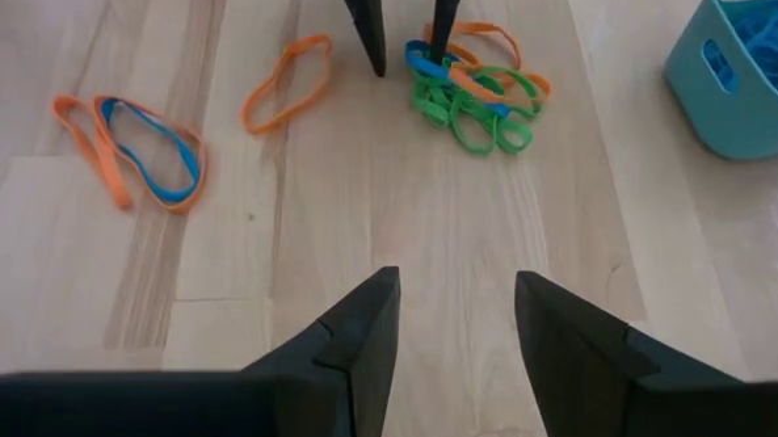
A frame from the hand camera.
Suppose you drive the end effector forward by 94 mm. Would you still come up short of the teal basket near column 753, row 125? yep
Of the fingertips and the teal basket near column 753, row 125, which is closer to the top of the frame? the teal basket near column 753, row 125
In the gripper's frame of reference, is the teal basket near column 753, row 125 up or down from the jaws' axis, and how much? 20 mm up
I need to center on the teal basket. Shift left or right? right
